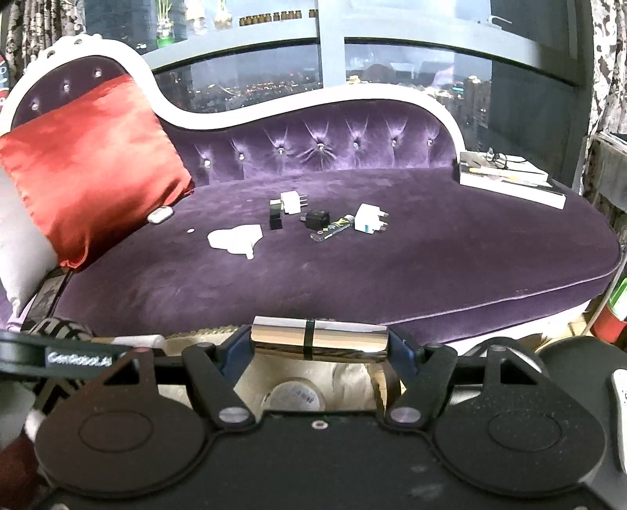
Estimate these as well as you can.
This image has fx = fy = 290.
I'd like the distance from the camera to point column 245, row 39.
The depth is 66.4 cm.
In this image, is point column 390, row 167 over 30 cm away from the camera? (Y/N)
Y.
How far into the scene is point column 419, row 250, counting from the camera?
That's 40.4 cm.
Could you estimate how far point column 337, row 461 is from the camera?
About 4.4 cm.
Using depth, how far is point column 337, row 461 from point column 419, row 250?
~38.8 cm
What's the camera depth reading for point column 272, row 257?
The camera is 40.9 cm from point column 272, row 257.
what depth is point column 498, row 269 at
About 36.5 cm.
